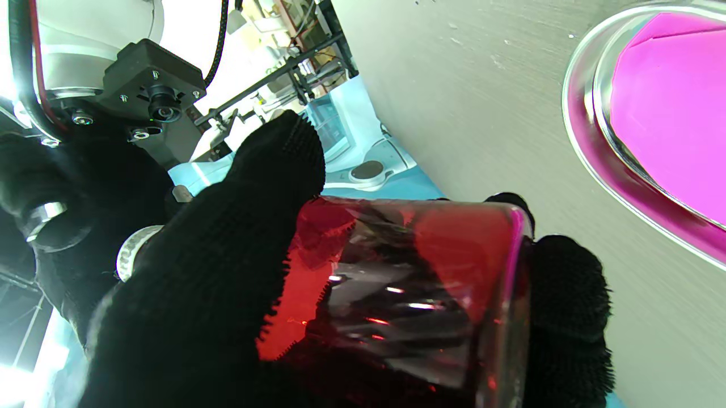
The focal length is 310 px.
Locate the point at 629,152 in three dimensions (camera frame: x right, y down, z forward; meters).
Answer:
(0.169, -0.040, 0.189)

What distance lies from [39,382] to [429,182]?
1.208 m

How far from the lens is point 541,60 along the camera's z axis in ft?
0.750

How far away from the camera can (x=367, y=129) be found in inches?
37.00

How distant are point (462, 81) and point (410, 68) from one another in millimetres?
165

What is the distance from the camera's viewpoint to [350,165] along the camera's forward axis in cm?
91.3

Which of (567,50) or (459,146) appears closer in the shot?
(567,50)

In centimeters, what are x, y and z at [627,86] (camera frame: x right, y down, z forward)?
(15.4, -7.3, 17.3)

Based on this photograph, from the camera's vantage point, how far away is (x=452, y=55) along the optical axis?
34.8cm

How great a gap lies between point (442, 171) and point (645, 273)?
0.414m

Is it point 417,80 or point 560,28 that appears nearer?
point 560,28

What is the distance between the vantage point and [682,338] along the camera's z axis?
231 mm

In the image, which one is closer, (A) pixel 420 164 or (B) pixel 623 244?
(B) pixel 623 244

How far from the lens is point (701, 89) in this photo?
140 millimetres

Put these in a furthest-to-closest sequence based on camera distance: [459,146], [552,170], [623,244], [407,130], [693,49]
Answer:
[407,130] → [459,146] → [552,170] → [623,244] → [693,49]

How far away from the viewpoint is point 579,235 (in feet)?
0.959

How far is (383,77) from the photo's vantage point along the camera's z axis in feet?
2.258

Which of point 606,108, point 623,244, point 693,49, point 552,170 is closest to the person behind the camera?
point 693,49

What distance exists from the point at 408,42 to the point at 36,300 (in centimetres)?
363.4

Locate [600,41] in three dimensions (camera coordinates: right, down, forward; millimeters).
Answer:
(134, -96, 167)

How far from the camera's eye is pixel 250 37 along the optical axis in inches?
100.29

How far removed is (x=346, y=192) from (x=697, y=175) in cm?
72.3

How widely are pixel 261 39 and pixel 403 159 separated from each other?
229.1 centimetres
